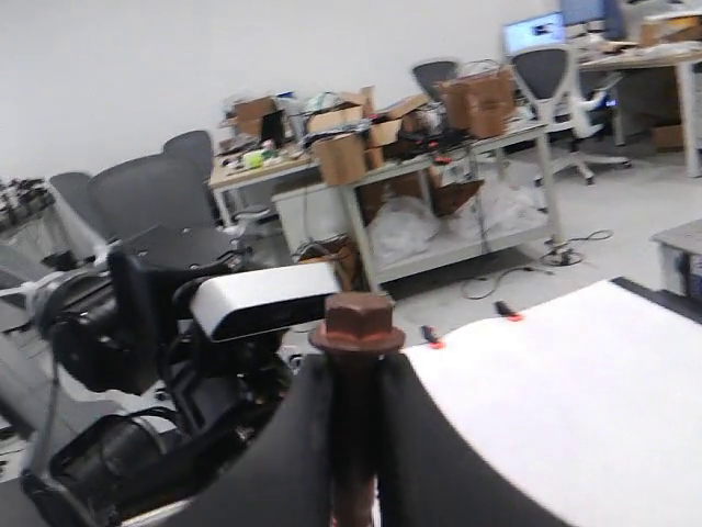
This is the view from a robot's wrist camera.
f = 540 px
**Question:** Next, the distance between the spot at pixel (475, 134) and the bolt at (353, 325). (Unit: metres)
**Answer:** 2.53

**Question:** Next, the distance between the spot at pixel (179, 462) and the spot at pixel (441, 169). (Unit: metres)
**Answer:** 2.99

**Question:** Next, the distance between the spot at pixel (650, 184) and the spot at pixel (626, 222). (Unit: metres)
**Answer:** 0.60

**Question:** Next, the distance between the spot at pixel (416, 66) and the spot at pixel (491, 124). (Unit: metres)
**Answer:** 1.51

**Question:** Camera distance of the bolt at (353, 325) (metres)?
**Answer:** 0.10

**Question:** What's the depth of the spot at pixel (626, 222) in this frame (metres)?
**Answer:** 2.81

